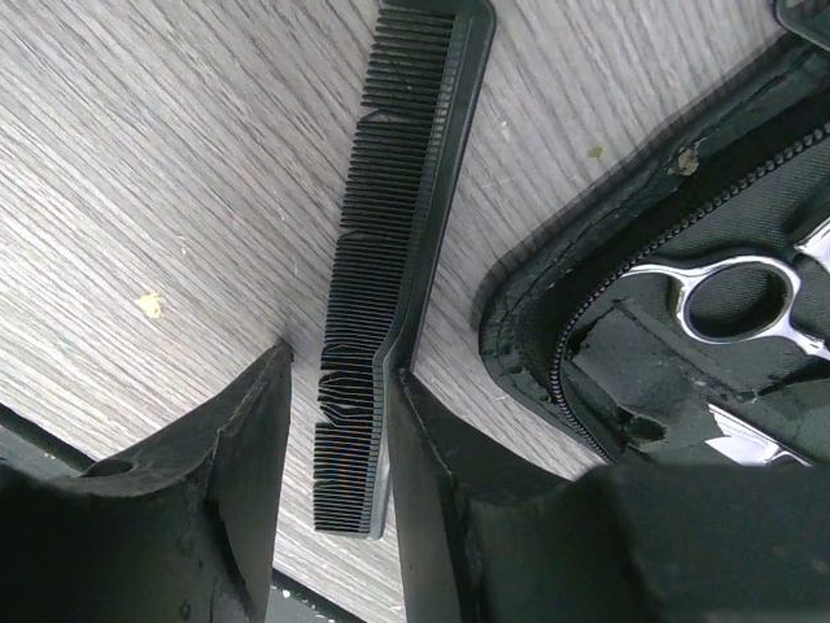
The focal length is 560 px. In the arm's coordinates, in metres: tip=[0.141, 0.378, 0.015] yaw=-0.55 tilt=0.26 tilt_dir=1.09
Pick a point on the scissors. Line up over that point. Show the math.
Scissors: at (820, 245)
Spot straight below the gripper: (329, 370)
Error right in the picture: about 0.101 m
Error up in the picture: about 0.047 m
Picture right, in the arm's axes = (cos(yaw), sin(yaw)) = (cos(-0.55), sin(-0.55)) = (0.853, -0.523)
Picture up, in the arm's axes = (-sin(yaw), cos(yaw)) = (0.523, 0.853)
Move = error right * picture right + error up * picture up = 0.101 * (0.853, -0.523) + 0.047 * (0.523, 0.853) = (0.111, -0.013) m
Target = tip + move = (0.141, 0.378) + (0.111, -0.013) = (0.252, 0.365) m
Length of the move = sqrt(0.111^2 + (-0.013)^2) = 0.112 m
Already lined up (within 0.02 m)? 0.112 >= 0.02, so no
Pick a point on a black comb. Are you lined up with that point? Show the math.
Black comb: at (435, 33)
Spot straight below the gripper: (329, 370)
Error right in the picture: about 0.020 m
Error up in the picture: about 0.084 m
Picture right, in the arm's axes = (cos(yaw), sin(yaw)) = (cos(-0.55), sin(-0.55)) = (0.853, -0.523)
Picture up, in the arm's axes = (-sin(yaw), cos(yaw)) = (0.523, 0.853)
Move = error right * picture right + error up * picture up = 0.020 * (0.853, -0.523) + 0.084 * (0.523, 0.853) = (0.061, 0.061) m
Target = tip + move = (0.141, 0.378) + (0.061, 0.061) = (0.202, 0.439) m
Length of the move = sqrt(0.061^2 + 0.061^2) = 0.086 m
Lined up (within 0.02 m)? 0.086 >= 0.02, so no
